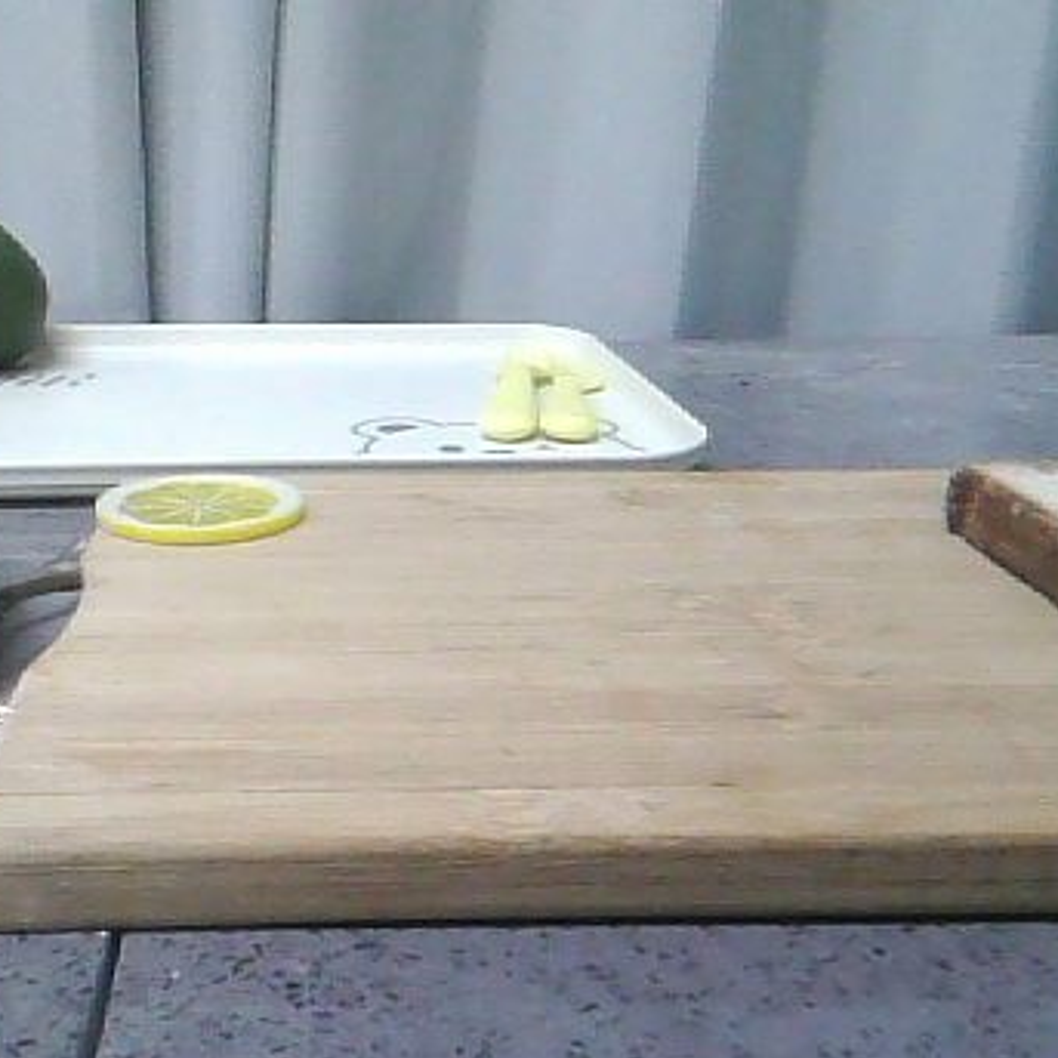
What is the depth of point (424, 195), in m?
0.82
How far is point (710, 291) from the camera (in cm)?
82.7
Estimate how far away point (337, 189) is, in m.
0.78
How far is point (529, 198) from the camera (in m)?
0.82
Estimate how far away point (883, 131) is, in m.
0.82
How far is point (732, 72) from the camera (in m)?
0.78
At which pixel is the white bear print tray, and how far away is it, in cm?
(488, 414), 56.7 cm
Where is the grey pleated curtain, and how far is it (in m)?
(908, 168), 0.817 m
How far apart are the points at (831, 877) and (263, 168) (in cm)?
61.2
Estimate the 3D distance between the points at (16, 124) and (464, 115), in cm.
23.8
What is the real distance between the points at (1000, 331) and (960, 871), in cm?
64.6
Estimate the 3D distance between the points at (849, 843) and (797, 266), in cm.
69.0
